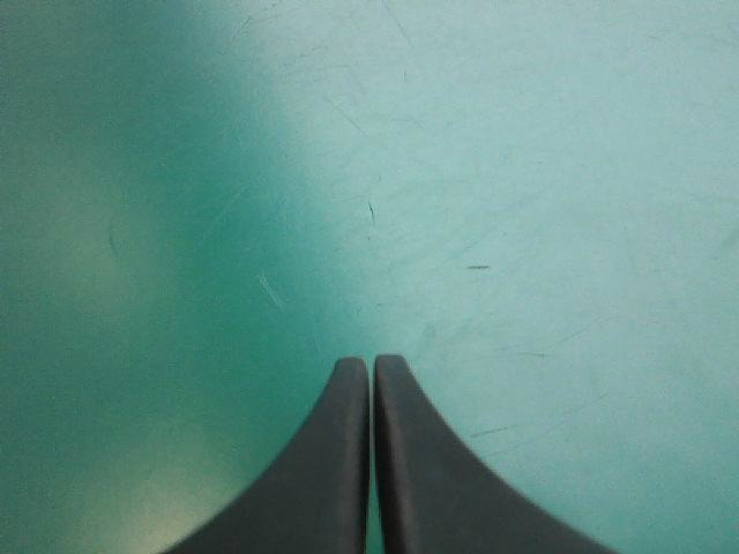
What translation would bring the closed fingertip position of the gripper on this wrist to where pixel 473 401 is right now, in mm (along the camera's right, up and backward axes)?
(39, -26, -96)

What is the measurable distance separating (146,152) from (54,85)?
0.200ft

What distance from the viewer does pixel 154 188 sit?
0.253 meters

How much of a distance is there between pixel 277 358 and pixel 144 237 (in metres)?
0.080

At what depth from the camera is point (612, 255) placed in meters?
0.229

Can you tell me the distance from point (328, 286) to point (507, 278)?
0.072 meters

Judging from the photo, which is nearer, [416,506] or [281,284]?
[416,506]

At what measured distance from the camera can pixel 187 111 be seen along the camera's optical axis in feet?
0.867

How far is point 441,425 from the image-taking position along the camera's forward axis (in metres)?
0.088

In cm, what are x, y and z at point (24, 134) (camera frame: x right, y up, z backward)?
(-15.7, 5.3, -26.7)

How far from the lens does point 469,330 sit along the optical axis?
0.224 metres

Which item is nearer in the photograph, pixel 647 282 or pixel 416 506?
pixel 416 506

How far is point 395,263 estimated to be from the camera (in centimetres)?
23.4

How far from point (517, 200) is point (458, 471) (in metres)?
0.179

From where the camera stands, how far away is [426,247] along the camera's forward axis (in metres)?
0.235

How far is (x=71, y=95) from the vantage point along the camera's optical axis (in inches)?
10.70

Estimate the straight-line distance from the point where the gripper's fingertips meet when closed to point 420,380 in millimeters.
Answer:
103

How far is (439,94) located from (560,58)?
0.186ft

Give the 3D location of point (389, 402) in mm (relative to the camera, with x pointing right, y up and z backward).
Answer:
(4, -26, -95)

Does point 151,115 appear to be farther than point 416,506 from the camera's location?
Yes

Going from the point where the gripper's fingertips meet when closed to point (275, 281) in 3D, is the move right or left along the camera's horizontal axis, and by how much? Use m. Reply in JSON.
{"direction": "left", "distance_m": 0.039}

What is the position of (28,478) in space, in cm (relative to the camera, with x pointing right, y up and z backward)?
(-12.8, -8.8, -21.9)

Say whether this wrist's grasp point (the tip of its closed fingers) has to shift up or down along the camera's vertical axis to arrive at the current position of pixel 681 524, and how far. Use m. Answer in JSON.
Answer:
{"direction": "down", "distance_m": 0.064}

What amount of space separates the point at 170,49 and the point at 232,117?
0.051m

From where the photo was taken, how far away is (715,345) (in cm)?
21.6
